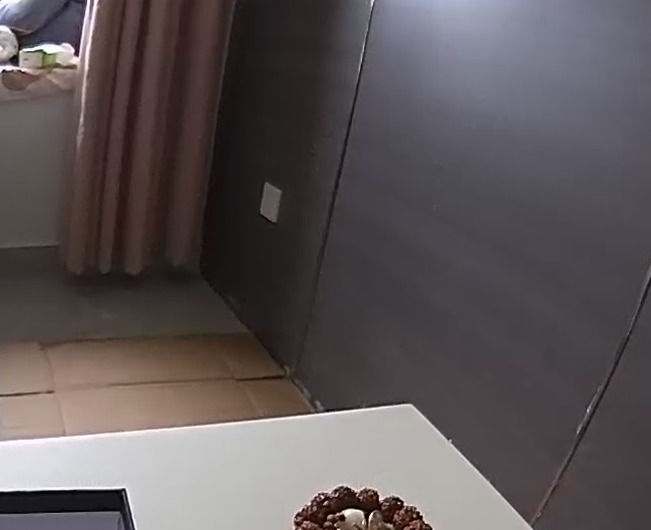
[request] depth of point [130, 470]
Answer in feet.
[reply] Point [130, 470] sits about 1.2 feet away.
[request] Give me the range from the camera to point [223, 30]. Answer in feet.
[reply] About 5.6 feet.
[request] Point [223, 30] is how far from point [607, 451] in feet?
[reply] ~4.8 feet
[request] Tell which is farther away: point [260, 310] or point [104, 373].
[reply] It would be point [260, 310].
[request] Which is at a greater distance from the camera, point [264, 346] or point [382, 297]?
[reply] Point [264, 346], it's more distant.
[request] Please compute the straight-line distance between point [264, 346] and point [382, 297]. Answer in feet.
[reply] The distance is about 1.7 feet.
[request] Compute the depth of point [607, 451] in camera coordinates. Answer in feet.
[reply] That's 2.4 feet.
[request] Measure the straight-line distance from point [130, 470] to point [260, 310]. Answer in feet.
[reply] About 4.0 feet.
